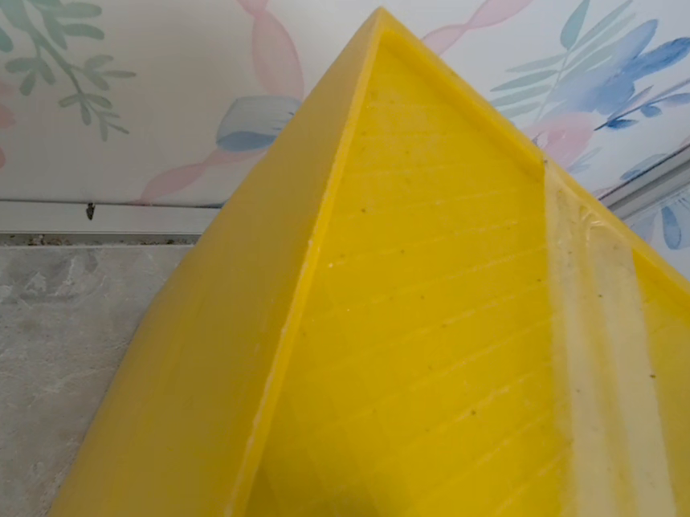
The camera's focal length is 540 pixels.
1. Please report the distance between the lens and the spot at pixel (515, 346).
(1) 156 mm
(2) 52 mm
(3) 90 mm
(1)
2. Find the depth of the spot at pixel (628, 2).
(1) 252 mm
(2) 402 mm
(2)
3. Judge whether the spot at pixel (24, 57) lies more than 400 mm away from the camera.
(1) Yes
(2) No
(2)
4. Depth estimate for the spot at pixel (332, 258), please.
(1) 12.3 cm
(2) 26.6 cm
(1)
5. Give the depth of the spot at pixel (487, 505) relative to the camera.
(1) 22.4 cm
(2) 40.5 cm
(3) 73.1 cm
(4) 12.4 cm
(4)
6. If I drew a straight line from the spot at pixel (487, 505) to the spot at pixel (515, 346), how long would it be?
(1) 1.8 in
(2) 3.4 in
(1)
